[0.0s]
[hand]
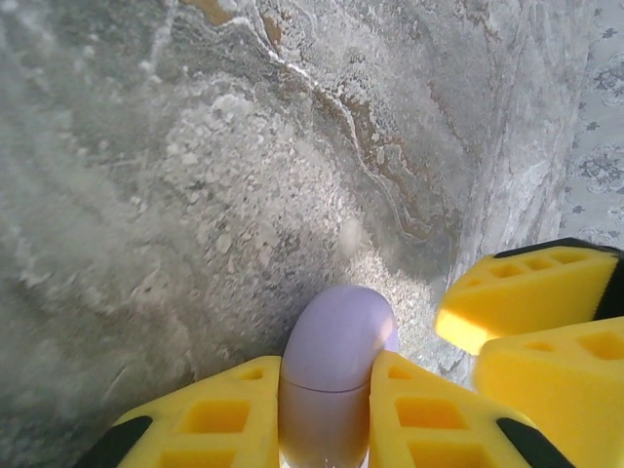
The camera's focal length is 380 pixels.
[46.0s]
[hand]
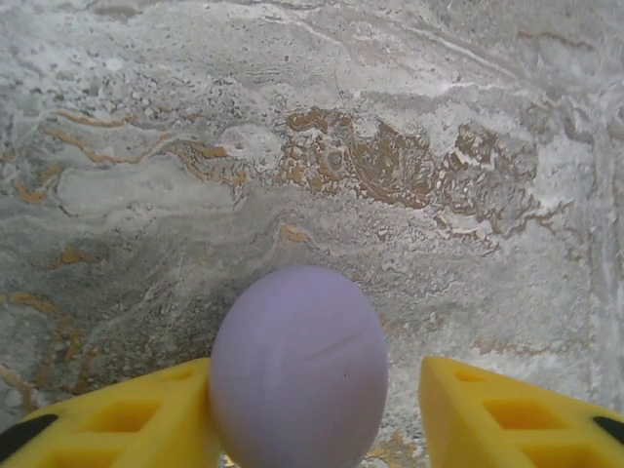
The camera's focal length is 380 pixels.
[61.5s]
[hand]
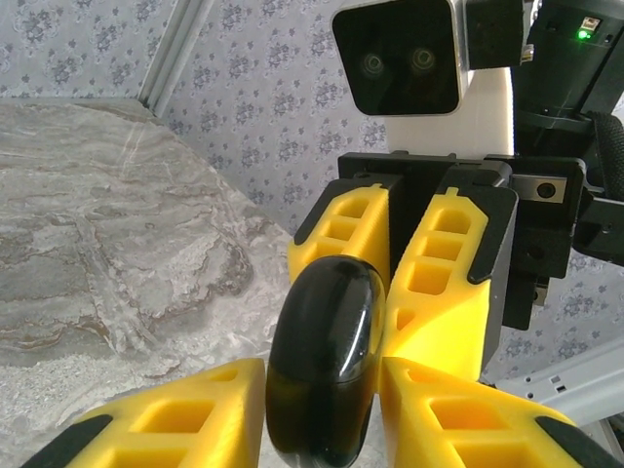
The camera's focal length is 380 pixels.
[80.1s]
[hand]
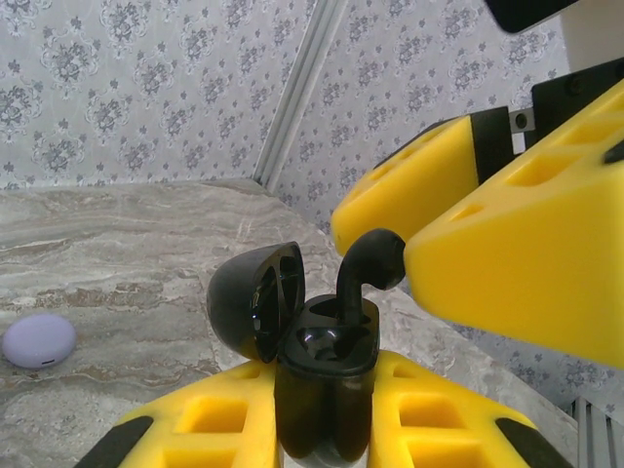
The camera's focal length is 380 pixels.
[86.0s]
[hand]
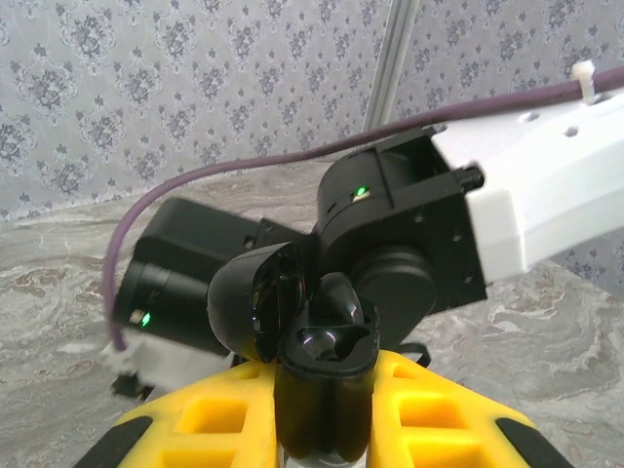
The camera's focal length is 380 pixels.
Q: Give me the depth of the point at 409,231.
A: about 132mm
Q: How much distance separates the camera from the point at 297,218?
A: about 630mm
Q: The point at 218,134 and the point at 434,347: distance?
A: about 502mm
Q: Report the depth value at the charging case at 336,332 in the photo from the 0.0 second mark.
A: about 81mm
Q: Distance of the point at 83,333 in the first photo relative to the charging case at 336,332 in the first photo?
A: about 47mm
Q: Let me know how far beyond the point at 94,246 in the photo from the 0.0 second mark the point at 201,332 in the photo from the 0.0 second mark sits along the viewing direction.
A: about 20mm
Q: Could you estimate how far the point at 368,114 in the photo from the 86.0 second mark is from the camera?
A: about 927mm
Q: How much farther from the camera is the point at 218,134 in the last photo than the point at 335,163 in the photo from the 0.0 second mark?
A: 580mm
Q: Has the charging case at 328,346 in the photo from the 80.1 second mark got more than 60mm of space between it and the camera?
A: yes
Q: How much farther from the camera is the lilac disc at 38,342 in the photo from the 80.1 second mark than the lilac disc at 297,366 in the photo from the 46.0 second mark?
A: 234mm
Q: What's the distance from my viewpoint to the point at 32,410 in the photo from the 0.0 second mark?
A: about 59mm
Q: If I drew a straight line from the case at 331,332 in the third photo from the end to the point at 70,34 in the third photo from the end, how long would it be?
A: about 701mm
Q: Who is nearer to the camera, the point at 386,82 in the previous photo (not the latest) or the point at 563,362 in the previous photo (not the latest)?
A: the point at 563,362 in the previous photo (not the latest)
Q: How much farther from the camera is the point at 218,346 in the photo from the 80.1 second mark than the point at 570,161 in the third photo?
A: 269mm
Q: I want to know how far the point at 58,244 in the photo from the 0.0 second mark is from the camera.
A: about 58mm
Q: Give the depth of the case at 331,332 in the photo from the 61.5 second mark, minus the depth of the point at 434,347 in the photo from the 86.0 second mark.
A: -374mm
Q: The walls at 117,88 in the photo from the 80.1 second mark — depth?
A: about 538mm
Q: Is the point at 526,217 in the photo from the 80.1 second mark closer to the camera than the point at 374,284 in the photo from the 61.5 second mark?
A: yes
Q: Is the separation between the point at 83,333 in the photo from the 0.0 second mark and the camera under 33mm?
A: no
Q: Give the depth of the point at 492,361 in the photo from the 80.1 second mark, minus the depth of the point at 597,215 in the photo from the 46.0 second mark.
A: 405mm
